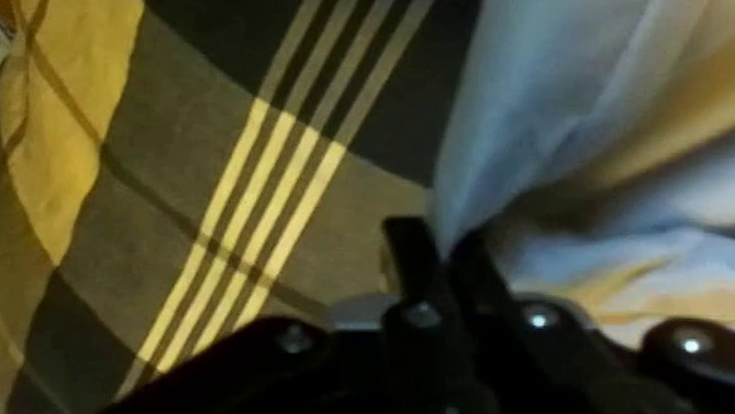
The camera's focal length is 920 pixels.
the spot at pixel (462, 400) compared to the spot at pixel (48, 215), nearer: The spot at pixel (462, 400).
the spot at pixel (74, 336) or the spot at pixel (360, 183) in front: The spot at pixel (360, 183).
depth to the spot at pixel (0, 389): 19.2 inches.
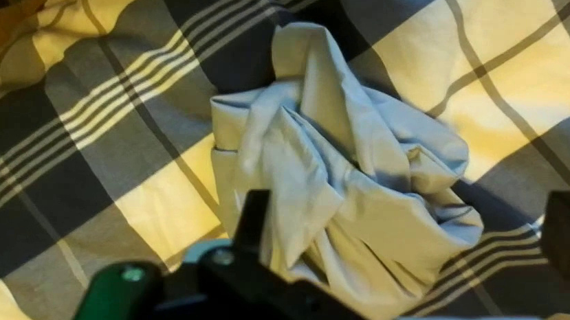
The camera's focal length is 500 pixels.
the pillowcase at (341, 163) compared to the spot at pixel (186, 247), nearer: The pillowcase at (341, 163).
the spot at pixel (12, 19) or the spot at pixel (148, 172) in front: The spot at pixel (148, 172).
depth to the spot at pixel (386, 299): 15.8 inches.
